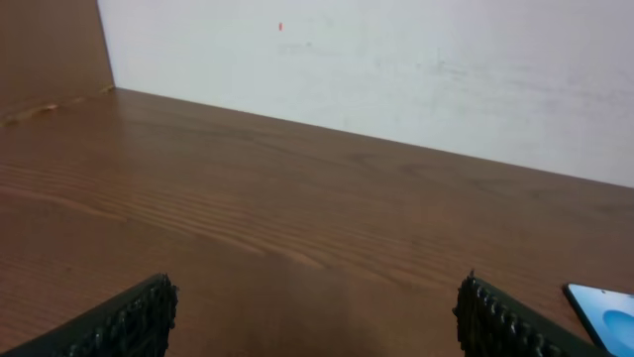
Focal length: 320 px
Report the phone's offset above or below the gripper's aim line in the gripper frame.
down by 178 mm
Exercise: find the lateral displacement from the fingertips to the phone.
right by 280 mm
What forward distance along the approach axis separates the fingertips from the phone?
roughly 156 mm
